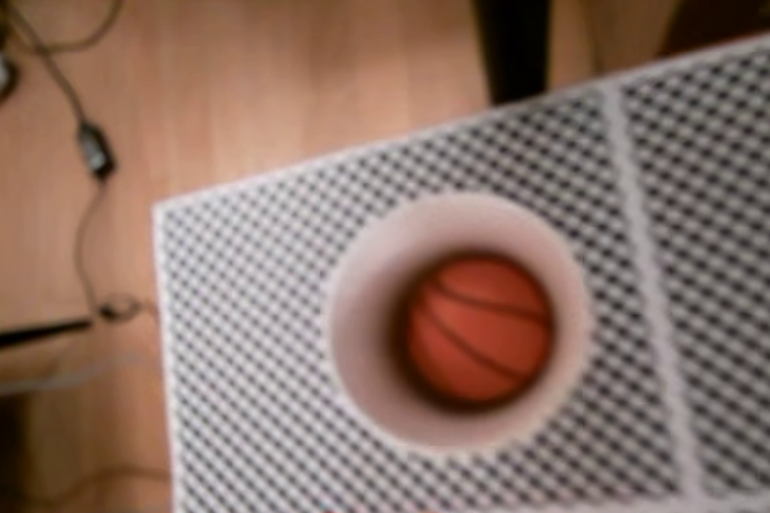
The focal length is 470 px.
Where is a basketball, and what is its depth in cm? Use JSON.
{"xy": [479, 326], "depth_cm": 19.3}
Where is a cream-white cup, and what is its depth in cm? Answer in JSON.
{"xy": [368, 361], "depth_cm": 19.5}
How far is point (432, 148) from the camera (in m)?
0.277
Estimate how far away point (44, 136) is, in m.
1.114
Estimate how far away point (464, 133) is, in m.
0.273
